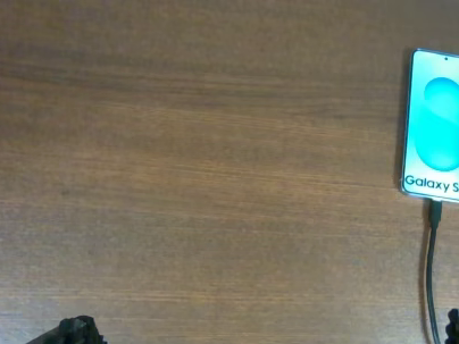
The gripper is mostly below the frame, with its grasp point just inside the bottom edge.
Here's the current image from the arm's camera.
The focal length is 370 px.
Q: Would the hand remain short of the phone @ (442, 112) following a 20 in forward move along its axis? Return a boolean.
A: false
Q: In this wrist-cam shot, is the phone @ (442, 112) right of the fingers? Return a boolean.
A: true
